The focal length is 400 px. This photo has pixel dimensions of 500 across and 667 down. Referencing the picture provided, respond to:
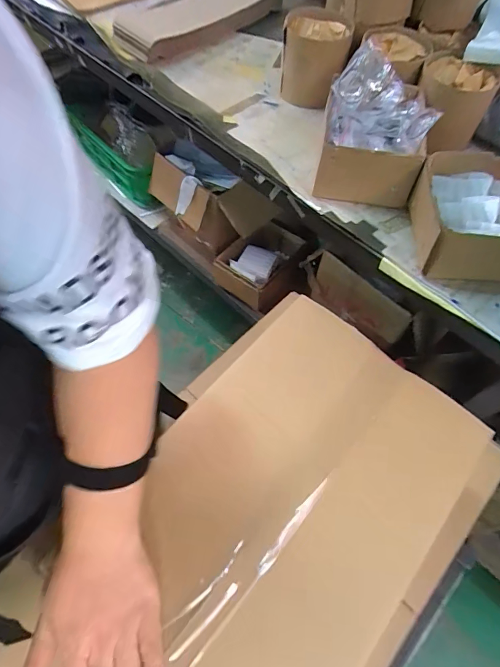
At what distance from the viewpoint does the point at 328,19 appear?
2.336 feet

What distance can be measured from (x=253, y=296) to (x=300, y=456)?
1.927 ft

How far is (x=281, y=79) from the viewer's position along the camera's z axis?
0.796 m

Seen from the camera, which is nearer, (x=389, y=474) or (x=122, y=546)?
(x=122, y=546)

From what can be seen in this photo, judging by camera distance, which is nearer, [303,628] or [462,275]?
[303,628]

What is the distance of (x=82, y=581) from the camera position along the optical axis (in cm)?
31.5

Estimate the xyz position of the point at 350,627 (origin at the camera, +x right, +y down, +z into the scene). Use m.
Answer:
(0.092, 0.268, 0.360)

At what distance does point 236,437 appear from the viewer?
42.7cm

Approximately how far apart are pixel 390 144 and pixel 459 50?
0.268 meters

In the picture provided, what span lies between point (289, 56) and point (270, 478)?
72.8 centimetres

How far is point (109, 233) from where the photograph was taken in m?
0.231

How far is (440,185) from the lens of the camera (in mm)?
552

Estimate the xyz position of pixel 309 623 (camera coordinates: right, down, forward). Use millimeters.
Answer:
(55, 268, 365)

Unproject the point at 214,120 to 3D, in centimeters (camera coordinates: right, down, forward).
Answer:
(-6.2, -37.6, 69.6)

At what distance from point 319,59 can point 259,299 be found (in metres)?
0.491

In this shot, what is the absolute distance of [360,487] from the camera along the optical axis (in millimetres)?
403

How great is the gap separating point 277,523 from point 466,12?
2.885 feet

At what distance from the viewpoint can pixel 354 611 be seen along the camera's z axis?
36.7cm

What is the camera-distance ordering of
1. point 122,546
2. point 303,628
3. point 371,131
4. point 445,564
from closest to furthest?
point 122,546 < point 303,628 < point 445,564 < point 371,131

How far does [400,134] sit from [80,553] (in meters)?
0.648

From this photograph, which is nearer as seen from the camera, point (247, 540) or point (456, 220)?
point (247, 540)

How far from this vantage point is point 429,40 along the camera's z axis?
704 mm

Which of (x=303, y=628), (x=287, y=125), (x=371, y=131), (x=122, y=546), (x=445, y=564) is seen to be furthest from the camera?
(x=287, y=125)
